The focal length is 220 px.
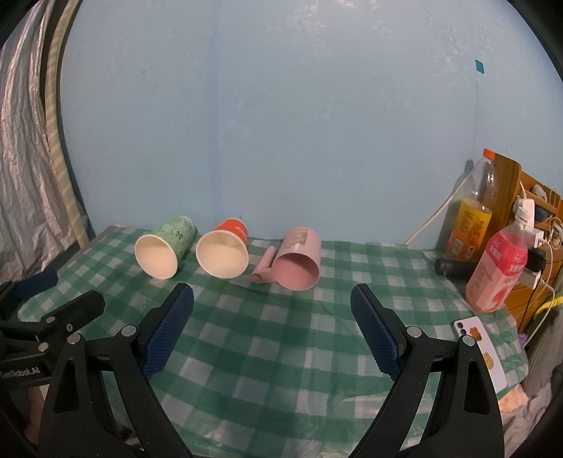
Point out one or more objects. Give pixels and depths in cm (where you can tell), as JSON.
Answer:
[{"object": "green paper cup", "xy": [164, 248]}, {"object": "orange drink bottle", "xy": [470, 215]}, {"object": "red paper cup", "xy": [225, 250], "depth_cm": 37.4}, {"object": "phone", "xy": [480, 345]}, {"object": "handle", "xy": [264, 265], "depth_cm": 36.6}, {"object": "small black cylinder", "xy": [454, 268], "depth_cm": 32.5}]

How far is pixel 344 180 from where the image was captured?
394 mm

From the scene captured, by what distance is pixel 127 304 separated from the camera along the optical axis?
0.280 m

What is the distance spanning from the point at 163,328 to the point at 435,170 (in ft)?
1.626

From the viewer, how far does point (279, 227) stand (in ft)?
1.505

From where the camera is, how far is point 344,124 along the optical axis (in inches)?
13.49

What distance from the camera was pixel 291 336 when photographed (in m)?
0.261

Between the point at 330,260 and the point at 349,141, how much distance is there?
0.227m

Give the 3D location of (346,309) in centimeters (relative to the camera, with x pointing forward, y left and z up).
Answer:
(30.0, -11.0, -12.1)

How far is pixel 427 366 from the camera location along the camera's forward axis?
49 millimetres

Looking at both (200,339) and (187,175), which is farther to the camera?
(187,175)

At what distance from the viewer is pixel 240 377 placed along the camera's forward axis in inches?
8.05

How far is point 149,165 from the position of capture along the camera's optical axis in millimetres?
423

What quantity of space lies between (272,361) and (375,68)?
1.591 ft

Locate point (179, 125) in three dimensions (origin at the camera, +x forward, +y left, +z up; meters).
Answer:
(0.376, 0.190, 0.209)

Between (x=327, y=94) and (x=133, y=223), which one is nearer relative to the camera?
(x=327, y=94)

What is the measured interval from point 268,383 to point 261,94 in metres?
0.435

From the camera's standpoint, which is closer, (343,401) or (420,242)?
(343,401)
